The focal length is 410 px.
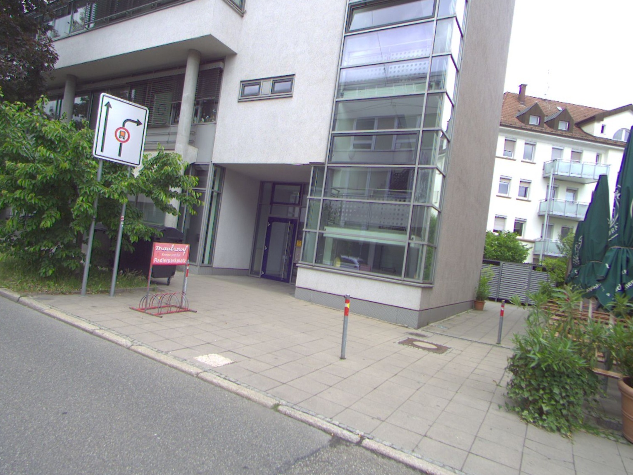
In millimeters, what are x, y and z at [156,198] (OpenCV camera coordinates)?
(-3371, -799, 8432)

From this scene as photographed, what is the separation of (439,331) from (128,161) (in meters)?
7.75

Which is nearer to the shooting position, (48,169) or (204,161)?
(48,169)

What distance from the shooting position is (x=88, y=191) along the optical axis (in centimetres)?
716

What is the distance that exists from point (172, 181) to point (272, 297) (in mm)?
3991

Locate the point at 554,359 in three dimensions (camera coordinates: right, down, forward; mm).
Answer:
(2609, 1289, 4618)

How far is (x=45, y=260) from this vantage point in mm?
7892

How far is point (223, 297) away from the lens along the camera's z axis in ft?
32.0

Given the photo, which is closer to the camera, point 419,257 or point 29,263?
point 29,263

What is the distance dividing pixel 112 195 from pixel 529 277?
22.3 meters

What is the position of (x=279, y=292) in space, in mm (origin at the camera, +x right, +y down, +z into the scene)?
(-1112, 1563, 11860)

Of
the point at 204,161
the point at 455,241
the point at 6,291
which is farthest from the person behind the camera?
the point at 204,161

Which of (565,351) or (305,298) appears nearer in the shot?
(565,351)

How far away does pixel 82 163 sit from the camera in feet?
25.2

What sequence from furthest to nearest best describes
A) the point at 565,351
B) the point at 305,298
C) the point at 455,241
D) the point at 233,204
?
the point at 233,204 > the point at 455,241 > the point at 305,298 > the point at 565,351

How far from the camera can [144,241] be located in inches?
376

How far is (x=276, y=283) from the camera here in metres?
14.2

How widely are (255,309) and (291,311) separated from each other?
0.88m

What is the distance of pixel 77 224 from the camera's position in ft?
28.1

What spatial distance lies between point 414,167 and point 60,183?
7.60 metres

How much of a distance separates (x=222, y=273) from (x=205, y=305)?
5711 mm

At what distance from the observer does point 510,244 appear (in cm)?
2856

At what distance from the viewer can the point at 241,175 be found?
1458 cm
